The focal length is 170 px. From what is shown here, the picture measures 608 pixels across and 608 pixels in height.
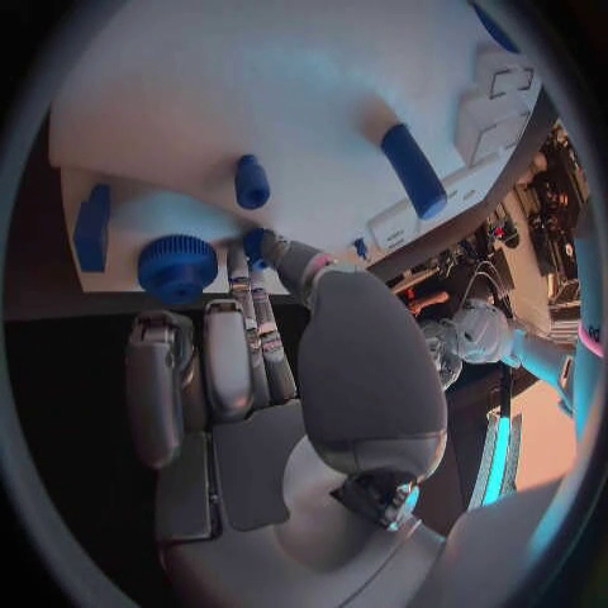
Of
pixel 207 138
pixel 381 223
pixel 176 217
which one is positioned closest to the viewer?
pixel 207 138

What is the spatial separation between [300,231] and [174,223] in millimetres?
89

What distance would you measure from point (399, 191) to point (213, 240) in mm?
151

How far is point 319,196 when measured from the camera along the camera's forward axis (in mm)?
96

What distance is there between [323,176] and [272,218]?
39 mm

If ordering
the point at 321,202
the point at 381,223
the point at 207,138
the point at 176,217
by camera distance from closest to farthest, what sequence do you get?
the point at 207,138 → the point at 176,217 → the point at 321,202 → the point at 381,223

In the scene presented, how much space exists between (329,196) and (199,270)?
0.318 feet

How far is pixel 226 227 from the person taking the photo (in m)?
0.095

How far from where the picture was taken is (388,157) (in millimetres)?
65

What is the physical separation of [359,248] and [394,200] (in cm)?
6.6

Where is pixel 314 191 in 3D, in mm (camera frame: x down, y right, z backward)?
(-52, 9, -91)

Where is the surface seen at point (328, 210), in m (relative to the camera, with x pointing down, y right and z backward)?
(-0.054, 0.022, -0.116)

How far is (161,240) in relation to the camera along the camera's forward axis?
80mm

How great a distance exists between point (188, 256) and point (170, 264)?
0.013m

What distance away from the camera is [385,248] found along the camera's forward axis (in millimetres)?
226

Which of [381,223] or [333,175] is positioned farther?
[381,223]

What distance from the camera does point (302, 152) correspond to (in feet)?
0.207

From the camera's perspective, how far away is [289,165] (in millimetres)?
67

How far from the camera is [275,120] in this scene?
0.156ft

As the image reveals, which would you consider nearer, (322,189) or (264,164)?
(264,164)

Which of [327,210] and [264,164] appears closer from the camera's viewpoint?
[264,164]

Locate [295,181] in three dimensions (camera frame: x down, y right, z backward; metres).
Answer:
(-0.049, -0.002, -0.078)

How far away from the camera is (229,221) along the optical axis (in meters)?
0.091
